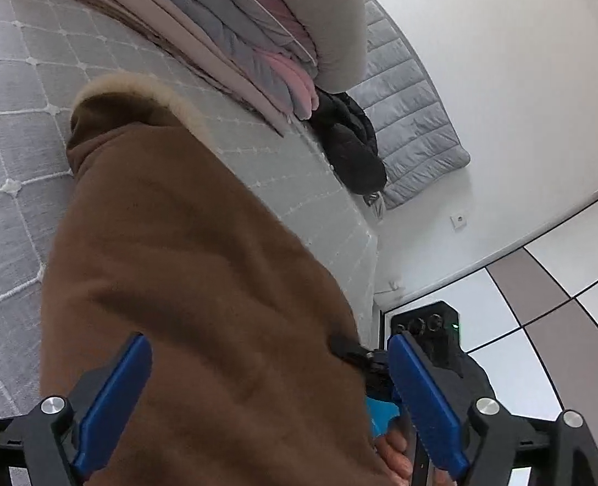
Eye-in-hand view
Q1. Point to a black garment.
A1. (353, 144)

